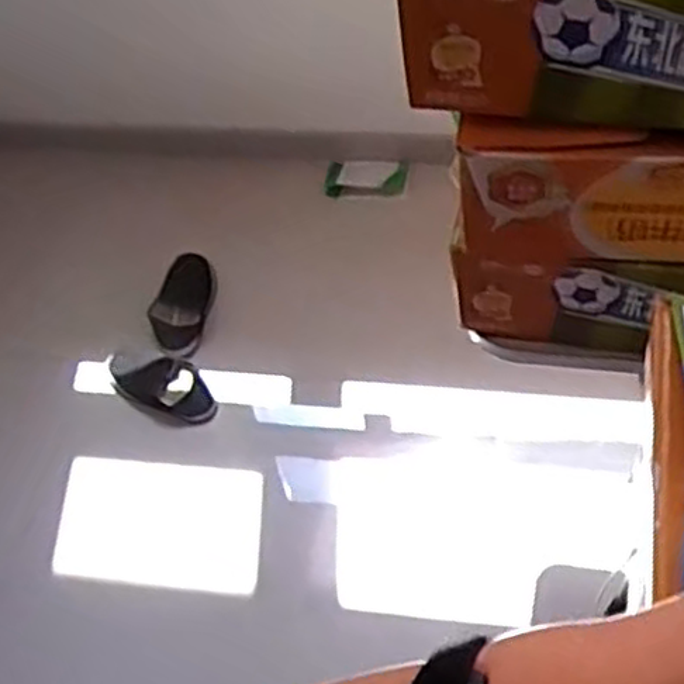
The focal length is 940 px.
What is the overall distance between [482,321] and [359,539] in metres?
0.889

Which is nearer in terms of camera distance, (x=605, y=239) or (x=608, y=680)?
(x=608, y=680)

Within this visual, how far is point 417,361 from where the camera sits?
2044 millimetres

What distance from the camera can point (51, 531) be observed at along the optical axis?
1634mm

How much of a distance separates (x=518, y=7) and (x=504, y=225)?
0.171 m

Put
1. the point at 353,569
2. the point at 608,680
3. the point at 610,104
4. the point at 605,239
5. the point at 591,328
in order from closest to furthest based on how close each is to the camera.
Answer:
the point at 608,680
the point at 610,104
the point at 605,239
the point at 591,328
the point at 353,569

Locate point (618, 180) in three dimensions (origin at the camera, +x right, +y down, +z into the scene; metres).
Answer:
(0.195, -0.112, 0.658)

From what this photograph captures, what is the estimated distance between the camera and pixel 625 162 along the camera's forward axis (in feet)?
2.127

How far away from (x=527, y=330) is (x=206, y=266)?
3.853 ft

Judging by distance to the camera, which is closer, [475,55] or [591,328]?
[475,55]

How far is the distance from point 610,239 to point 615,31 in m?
0.172

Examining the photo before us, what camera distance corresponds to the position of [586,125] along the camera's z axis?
0.645 meters

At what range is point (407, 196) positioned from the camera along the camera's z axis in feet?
6.711

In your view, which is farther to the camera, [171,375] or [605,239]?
[171,375]

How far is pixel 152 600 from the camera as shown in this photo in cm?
174.1

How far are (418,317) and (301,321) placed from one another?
26.9cm

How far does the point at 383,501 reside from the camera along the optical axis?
1.651 metres

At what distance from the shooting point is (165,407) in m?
1.737

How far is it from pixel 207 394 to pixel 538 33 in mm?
1243

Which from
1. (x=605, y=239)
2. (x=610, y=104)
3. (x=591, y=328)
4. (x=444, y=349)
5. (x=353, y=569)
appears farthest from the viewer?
(x=444, y=349)

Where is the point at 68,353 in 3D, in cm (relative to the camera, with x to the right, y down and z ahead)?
(-59.7, 3.1, 211.6)

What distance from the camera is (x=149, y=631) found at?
5.802ft

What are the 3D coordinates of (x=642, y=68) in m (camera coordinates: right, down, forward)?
(0.192, -0.173, 0.603)
